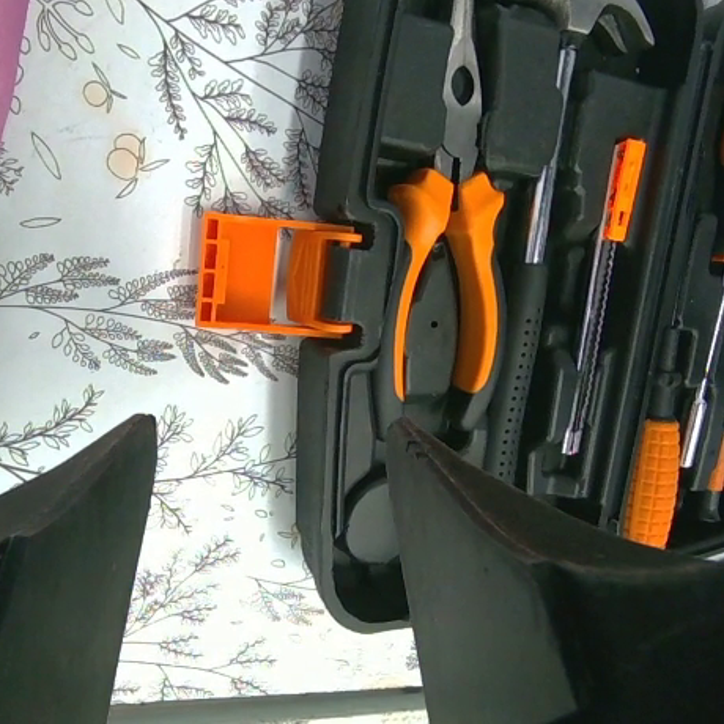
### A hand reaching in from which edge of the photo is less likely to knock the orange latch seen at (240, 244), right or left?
right

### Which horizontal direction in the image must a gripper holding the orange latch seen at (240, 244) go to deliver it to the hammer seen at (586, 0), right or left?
right

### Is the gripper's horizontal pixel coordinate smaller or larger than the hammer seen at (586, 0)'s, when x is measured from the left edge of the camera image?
smaller

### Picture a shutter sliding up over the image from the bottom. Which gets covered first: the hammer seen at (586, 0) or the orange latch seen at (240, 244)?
the orange latch

